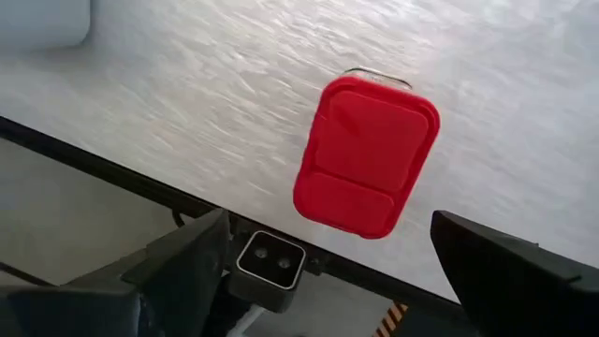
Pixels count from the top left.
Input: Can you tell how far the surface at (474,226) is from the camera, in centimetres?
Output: Depth: 8.8 cm.
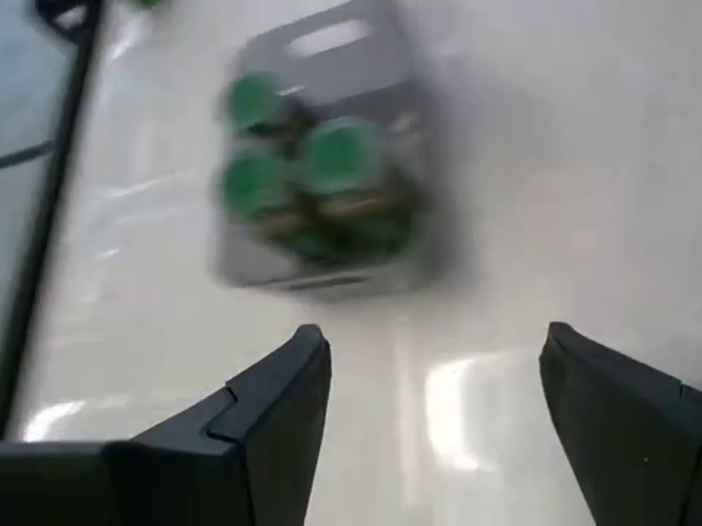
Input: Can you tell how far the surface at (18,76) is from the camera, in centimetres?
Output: Depth: 244.0 cm.
